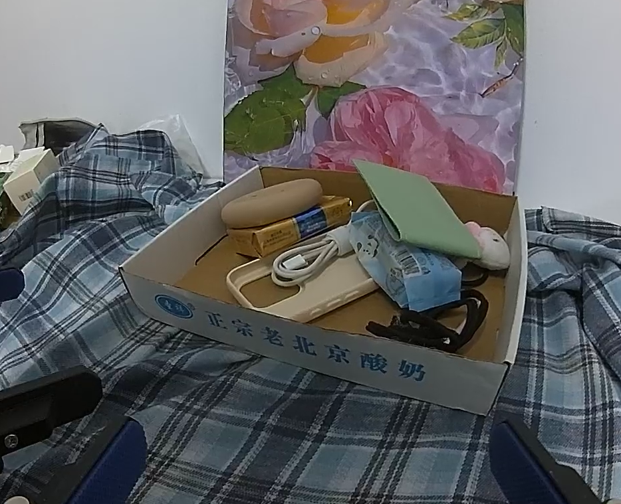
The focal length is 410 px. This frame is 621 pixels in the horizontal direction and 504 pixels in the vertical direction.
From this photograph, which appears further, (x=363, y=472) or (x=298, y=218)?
(x=298, y=218)

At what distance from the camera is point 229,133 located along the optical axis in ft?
1.391

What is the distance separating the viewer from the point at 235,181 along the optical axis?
1.161ft

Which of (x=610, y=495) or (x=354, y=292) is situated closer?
(x=610, y=495)

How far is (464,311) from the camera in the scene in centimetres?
24.0

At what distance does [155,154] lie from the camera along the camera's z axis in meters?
0.469

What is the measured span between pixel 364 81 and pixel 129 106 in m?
0.374

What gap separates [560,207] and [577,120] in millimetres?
95

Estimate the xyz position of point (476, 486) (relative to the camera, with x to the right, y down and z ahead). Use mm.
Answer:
(71, 98, 142)

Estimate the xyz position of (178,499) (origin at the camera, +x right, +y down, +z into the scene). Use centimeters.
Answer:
(-5.9, 10.7, 14.9)

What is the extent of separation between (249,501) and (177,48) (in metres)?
0.507

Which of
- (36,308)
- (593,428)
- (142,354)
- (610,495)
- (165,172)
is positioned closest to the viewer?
(610,495)

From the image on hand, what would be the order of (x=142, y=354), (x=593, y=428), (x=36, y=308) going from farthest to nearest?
(x=36, y=308), (x=142, y=354), (x=593, y=428)

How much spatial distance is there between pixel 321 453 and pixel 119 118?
572 mm

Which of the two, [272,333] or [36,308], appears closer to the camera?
[272,333]

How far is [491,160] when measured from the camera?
0.307 meters

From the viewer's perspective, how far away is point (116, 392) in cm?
19.7

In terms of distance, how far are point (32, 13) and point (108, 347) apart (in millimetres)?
702

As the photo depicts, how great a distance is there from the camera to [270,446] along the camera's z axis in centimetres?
17.4

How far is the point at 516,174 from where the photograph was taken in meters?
0.303

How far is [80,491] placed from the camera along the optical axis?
6.0 cm

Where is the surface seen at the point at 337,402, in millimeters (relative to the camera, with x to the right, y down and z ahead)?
(13, 74, 192)

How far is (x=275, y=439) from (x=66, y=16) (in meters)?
0.702
